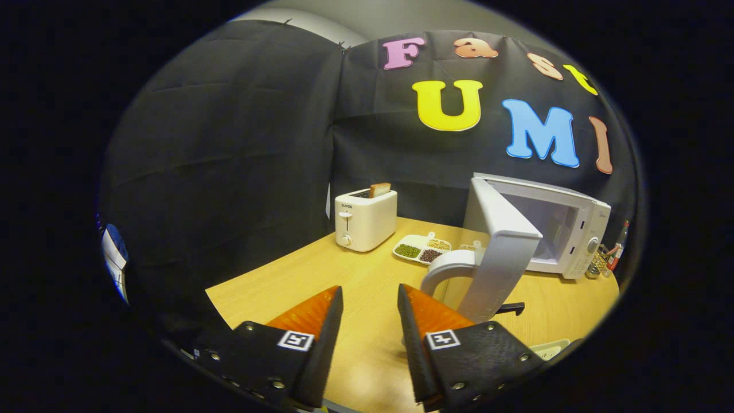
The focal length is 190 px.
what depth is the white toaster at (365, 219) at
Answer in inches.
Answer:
17.9in
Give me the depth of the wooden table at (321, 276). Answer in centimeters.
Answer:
38.3cm
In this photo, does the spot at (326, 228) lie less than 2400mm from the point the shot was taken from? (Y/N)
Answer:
Y
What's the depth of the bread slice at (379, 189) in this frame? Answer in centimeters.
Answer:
51.1cm
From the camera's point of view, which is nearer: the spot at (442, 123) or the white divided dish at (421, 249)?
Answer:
the white divided dish at (421, 249)
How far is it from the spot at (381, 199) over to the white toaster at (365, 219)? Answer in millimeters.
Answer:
78mm
